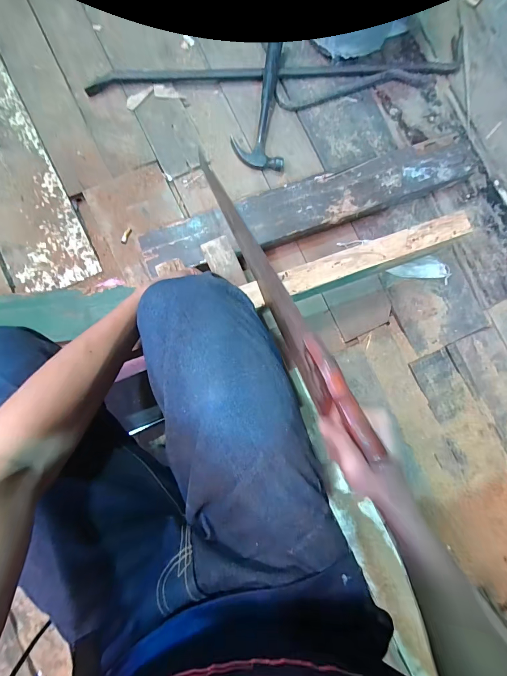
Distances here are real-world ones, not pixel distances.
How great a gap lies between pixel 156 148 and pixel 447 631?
89.1cm

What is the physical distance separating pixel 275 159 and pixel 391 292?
39.7 cm

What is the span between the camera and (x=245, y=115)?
0.720 meters

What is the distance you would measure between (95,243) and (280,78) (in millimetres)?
574

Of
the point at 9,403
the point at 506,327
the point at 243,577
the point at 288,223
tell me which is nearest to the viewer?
the point at 9,403

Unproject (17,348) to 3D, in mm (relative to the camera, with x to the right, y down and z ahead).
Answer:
(-256, 11, 336)

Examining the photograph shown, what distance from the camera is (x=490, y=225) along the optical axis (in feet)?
2.398

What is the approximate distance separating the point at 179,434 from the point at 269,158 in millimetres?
626

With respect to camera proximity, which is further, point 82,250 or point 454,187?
point 454,187

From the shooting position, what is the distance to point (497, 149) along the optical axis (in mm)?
761

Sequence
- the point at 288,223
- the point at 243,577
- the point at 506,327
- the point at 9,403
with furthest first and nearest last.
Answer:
the point at 506,327 → the point at 288,223 → the point at 243,577 → the point at 9,403

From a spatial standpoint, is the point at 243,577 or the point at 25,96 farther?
the point at 25,96

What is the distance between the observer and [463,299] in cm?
71.6

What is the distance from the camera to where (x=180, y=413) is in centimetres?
33.6

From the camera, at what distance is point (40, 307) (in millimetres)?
601

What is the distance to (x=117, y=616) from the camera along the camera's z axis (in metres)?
0.307

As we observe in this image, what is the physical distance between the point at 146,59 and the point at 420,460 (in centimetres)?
108.9

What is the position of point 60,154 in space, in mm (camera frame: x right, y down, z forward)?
(-419, -398, 673)

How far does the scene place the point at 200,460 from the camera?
0.333 m

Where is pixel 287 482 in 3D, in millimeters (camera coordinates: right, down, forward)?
(36, 151, 322)

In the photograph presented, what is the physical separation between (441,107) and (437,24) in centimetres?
22.2

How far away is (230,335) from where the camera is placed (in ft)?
1.116
